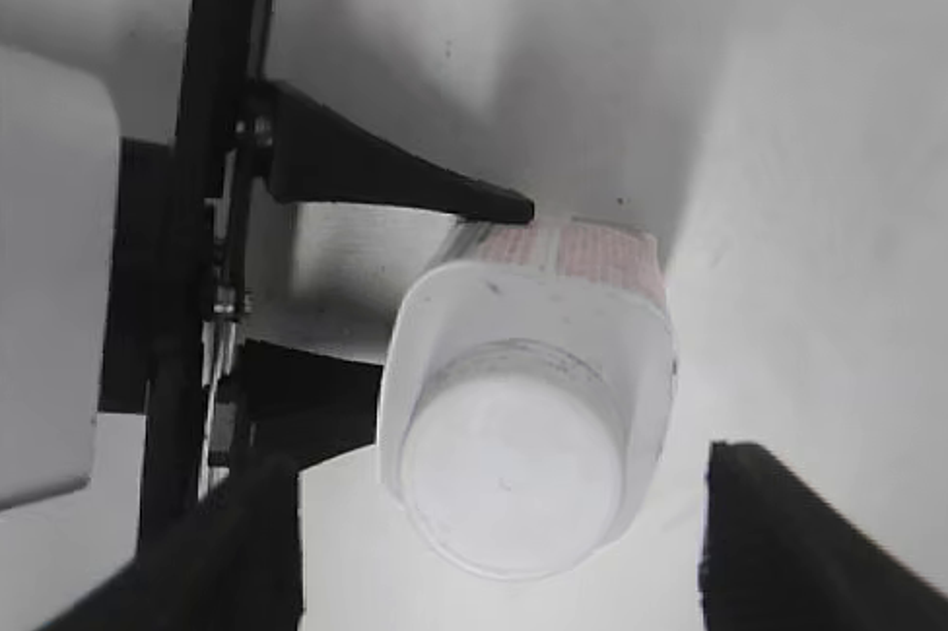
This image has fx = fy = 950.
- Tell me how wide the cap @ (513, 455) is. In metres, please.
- 0.038 metres
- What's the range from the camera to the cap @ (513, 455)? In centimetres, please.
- 16.1 centimetres
